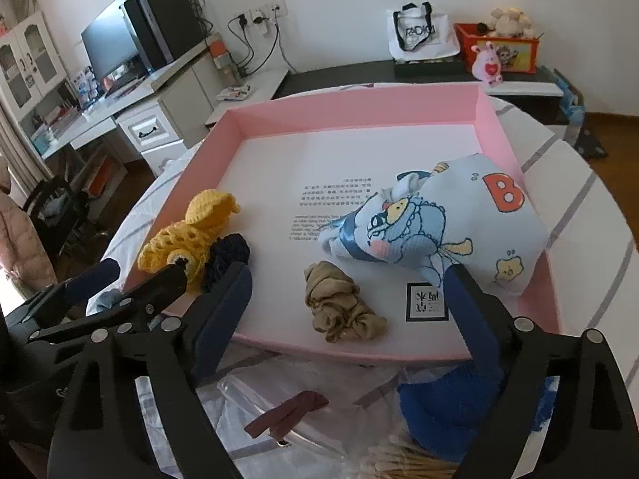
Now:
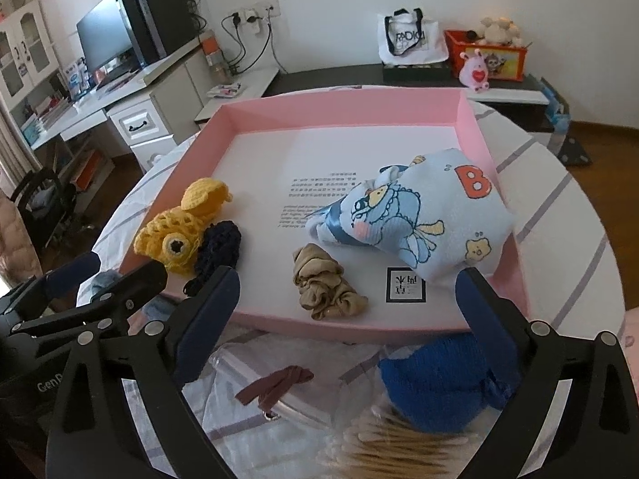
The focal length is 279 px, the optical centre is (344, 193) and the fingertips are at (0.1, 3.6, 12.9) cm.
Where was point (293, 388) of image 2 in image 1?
[307, 417]
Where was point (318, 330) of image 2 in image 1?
[333, 355]
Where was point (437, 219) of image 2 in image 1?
[465, 237]
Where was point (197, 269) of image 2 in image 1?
[203, 287]
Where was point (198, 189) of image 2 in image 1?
[202, 202]
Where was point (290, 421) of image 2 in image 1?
[304, 449]
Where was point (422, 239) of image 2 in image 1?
[448, 258]
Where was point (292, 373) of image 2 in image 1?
[305, 401]
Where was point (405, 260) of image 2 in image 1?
[427, 277]
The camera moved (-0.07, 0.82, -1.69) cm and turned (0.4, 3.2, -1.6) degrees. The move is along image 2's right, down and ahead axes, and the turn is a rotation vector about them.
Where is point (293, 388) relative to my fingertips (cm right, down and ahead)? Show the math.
In image 1: (307, 417)
Lens distortion: too large to triangulate
Depth by eye ≈ 12.0 cm
Right of the camera ≈ -2.7 cm
Down from the camera ≈ 10.4 cm
From the fingertips = (right, down, depth) - fingertips = (-2.7, 10.4, 12.0) - (0.1, 3.6, 12.9) = (-2.8, 6.8, -0.9) cm
Between the fingers? no
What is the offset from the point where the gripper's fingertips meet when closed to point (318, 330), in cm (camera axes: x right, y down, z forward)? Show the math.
In image 1: (333, 355)
Lens distortion: too large to triangulate
Depth by eye ≈ 13.4 cm
Right of the camera ≈ -1.4 cm
Down from the camera ≈ 7.2 cm
From the fingertips = (right, down, depth) - fingertips = (-1.4, 7.2, 13.4) - (0.1, 3.6, 12.9) = (-1.5, 3.6, 0.5) cm
Between the fingers? no
